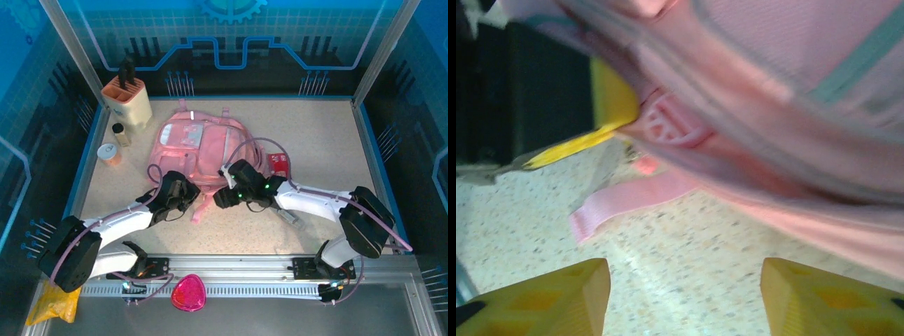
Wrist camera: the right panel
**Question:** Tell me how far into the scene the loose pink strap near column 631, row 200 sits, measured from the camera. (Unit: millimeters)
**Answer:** 206 millimetres

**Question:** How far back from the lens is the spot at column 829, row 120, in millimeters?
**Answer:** 114 millimetres

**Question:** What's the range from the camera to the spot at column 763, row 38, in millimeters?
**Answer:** 125 millimetres

